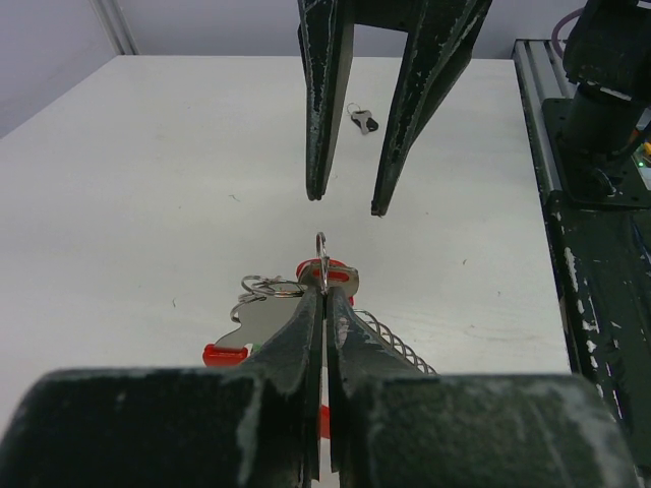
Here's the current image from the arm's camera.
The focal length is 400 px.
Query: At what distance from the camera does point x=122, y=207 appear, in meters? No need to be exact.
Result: 0.43 meters.
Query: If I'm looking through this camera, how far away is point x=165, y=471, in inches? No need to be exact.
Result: 1 inch.
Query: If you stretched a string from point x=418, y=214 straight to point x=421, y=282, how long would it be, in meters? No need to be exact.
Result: 0.08 meters.
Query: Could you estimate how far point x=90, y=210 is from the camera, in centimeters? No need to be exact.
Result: 43 centimeters.
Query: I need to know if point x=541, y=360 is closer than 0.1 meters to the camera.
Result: No.
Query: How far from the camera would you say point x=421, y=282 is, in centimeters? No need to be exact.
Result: 33 centimeters.
